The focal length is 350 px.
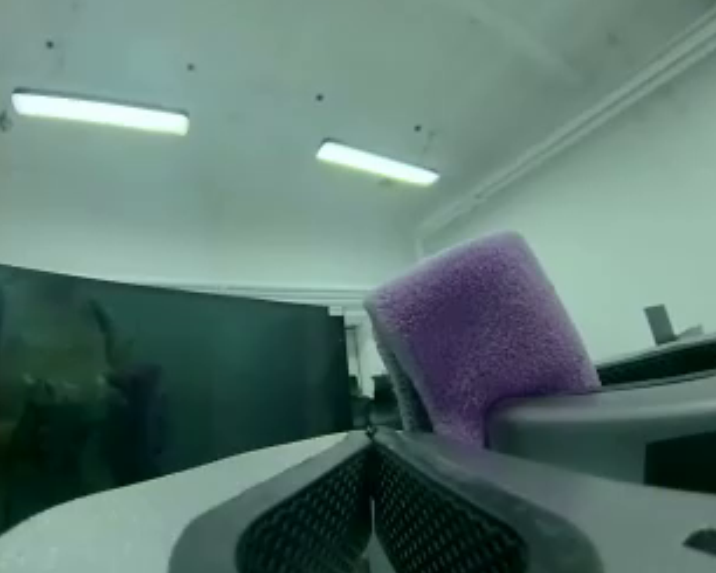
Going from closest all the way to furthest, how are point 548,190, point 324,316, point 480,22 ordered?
point 324,316, point 480,22, point 548,190

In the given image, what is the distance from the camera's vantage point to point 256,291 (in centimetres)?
327.9

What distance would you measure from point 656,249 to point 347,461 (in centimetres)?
318.9

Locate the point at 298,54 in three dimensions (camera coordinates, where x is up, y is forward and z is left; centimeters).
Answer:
(174.0, 233.2, 45.5)

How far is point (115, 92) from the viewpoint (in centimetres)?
225.7

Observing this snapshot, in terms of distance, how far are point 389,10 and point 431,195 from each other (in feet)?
8.005

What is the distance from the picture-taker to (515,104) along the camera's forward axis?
9.882ft

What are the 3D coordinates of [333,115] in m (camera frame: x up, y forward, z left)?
(1.528, 2.952, 0.222)

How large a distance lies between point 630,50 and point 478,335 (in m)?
3.659

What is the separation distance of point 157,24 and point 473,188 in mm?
3262

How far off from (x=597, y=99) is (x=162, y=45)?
140.32 inches

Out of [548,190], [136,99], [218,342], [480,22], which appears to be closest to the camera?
[218,342]

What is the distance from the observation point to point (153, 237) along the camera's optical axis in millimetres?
3044

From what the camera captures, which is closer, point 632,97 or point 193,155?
point 632,97

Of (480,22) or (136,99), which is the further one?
(136,99)

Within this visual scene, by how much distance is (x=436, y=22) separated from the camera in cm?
218.4

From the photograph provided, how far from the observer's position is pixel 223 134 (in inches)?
114.92

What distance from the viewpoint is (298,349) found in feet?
1.258

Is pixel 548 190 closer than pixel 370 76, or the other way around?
pixel 370 76

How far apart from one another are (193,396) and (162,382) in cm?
2.9

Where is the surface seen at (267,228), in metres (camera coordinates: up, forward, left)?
(0.608, 3.618, 0.946)

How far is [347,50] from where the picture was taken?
235.3 cm

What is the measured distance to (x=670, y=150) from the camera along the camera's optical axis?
83.43 inches
